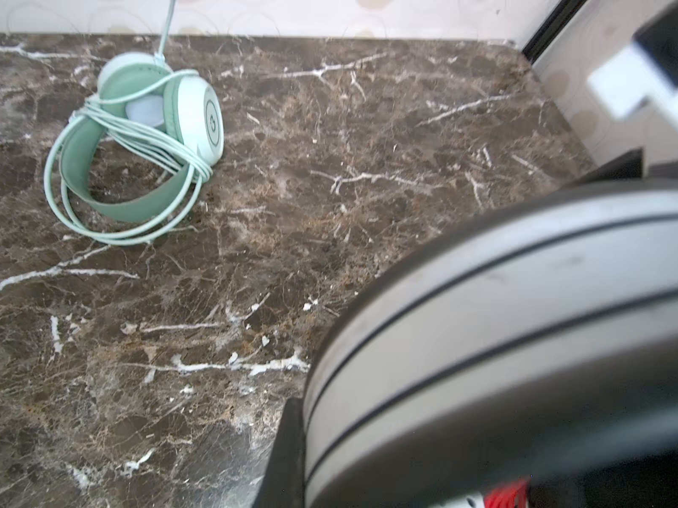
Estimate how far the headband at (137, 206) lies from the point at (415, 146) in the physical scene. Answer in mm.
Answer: Roughly 427 mm.
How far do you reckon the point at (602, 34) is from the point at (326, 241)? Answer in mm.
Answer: It comes to 706 mm.
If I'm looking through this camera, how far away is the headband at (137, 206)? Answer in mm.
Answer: Close to 300 mm.
